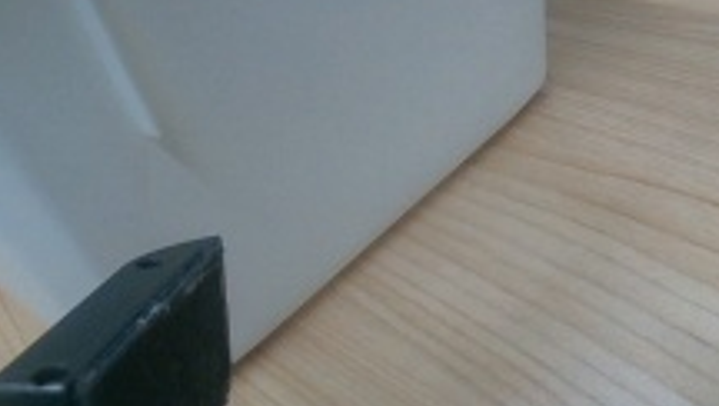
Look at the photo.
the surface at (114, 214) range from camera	13.5 centimetres.
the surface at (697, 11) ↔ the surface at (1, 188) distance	22.9 centimetres.
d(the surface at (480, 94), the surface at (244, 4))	8.5 centimetres.
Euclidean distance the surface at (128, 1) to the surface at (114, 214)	3.7 centimetres.
